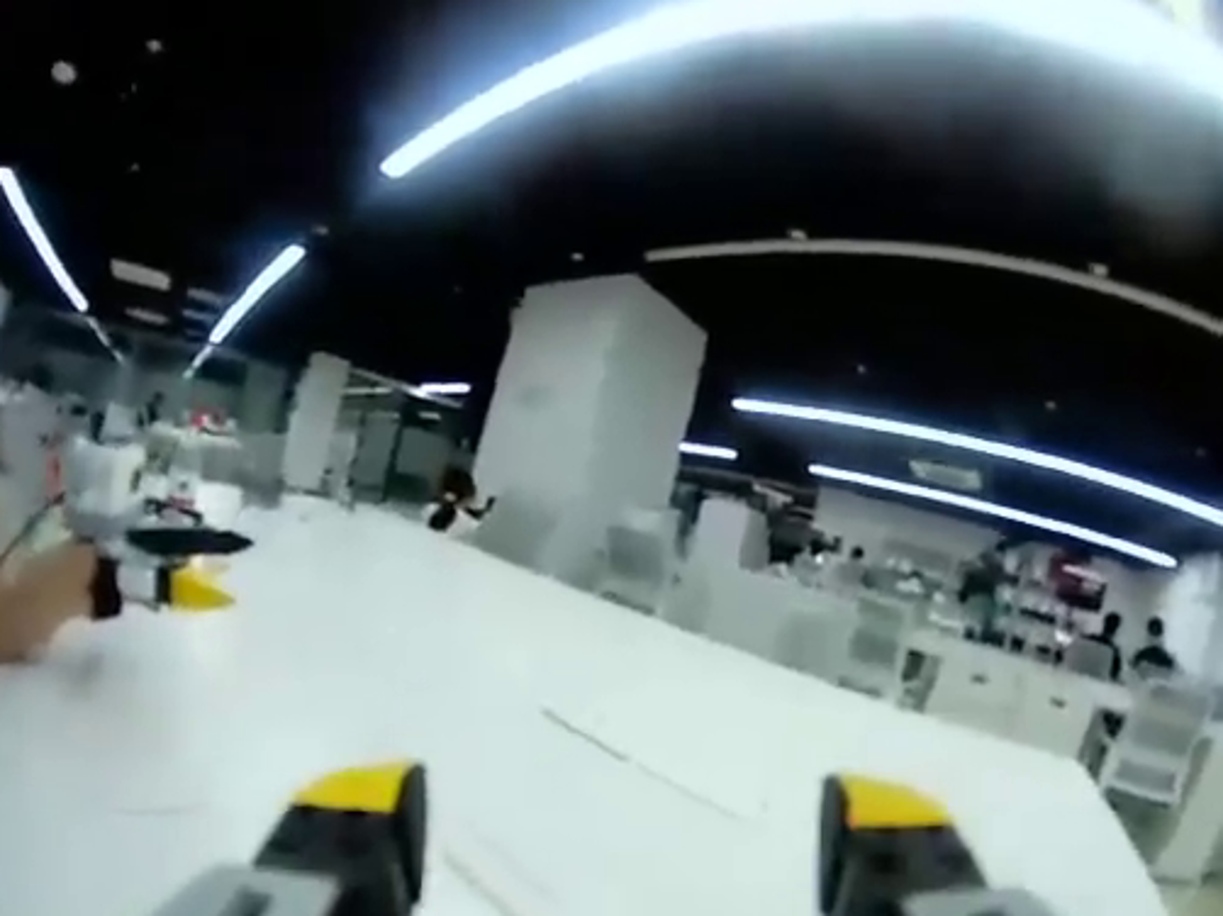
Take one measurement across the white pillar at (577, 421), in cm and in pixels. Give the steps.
Actual size ≈ 135.5 cm
Edge pixels: (494, 399), (675, 448)
Size in the image = √((675 - 494)² + (448 - 399)²) = 188 px
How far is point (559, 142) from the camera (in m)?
2.045
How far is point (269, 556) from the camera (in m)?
0.760
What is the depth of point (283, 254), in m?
3.111
